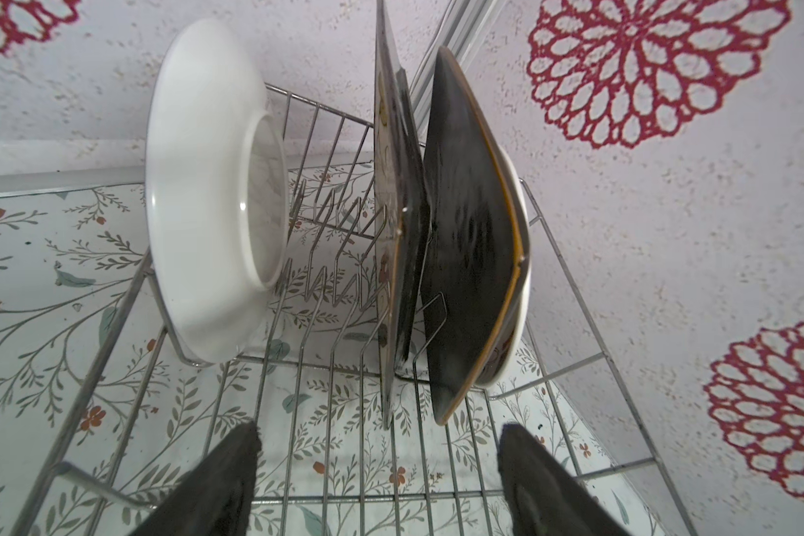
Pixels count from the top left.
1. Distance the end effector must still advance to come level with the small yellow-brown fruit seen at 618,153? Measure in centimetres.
I can't spot any small yellow-brown fruit.
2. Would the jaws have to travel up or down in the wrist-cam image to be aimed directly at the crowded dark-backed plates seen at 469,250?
Shift up, then it points at the crowded dark-backed plates seen at 469,250.
